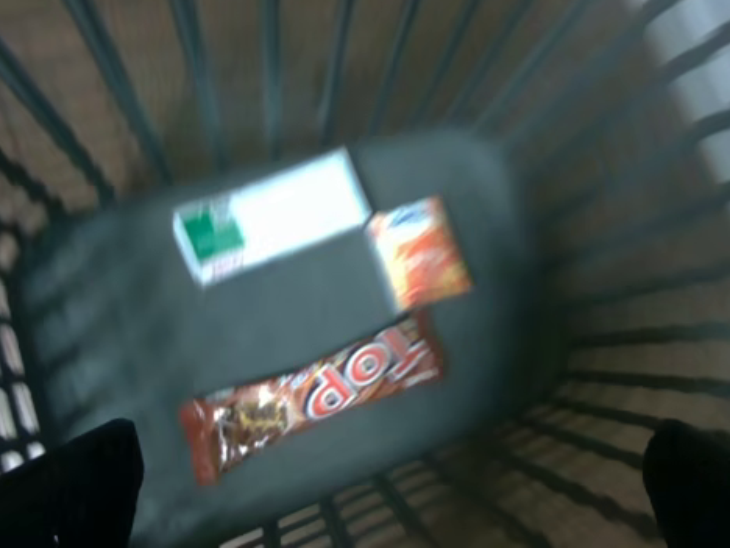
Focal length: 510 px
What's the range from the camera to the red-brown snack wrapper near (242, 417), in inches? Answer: 13.0 inches
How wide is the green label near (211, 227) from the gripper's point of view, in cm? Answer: 3.2 centimeters
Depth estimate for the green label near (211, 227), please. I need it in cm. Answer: 34.3 centimeters
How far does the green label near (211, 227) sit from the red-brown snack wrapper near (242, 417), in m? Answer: 0.129 meters
